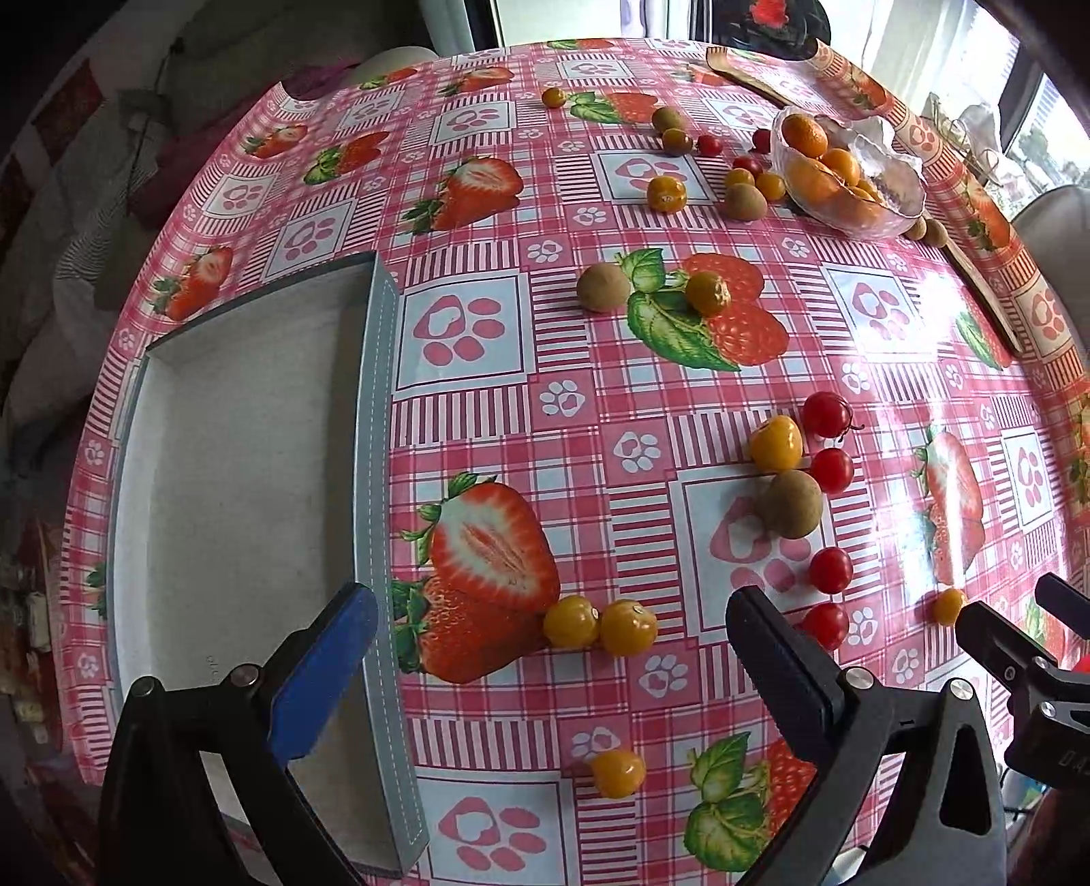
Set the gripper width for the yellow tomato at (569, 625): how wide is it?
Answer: The yellow tomato at (569, 625) is roughly 2.0 centimetres across.
